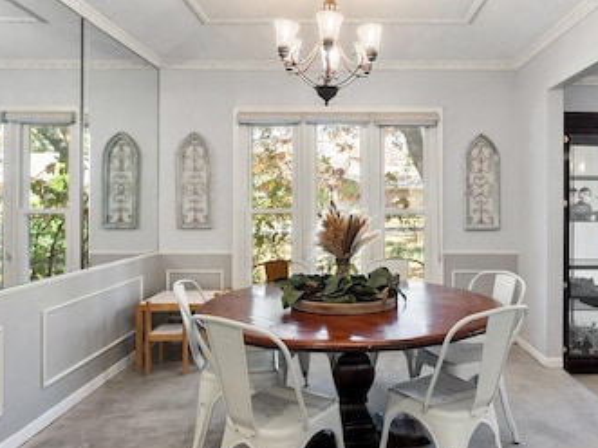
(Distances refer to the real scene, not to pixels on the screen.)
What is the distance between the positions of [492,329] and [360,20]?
2574 mm

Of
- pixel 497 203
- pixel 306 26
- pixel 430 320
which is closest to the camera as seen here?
pixel 430 320

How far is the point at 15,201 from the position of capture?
3107 mm

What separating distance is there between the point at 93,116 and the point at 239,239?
1.66 meters

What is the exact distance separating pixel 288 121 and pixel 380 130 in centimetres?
87

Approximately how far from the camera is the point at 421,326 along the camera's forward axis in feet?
7.24

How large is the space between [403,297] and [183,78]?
3.04 m

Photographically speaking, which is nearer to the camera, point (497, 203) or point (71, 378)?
point (71, 378)

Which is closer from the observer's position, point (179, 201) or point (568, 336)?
point (568, 336)

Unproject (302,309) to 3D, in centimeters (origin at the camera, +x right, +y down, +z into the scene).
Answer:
(3, 42, 252)

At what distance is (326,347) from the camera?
1.94 meters

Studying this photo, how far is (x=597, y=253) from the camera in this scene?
4.01 m

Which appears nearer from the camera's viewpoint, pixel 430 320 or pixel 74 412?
pixel 430 320

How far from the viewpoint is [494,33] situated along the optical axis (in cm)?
385

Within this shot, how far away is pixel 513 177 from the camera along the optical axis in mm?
4603

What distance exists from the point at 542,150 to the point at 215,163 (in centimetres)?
285

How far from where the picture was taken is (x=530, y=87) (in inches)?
167

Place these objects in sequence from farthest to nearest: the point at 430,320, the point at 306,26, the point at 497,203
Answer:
the point at 497,203 > the point at 306,26 > the point at 430,320

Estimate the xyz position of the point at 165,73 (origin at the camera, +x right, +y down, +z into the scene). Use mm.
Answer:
(-1219, -1397, 4717)

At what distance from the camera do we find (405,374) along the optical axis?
3.87m

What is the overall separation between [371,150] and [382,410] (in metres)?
2.44

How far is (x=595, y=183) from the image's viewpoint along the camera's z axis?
401cm

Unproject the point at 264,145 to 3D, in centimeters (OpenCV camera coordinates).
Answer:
(-31, -75, 478)
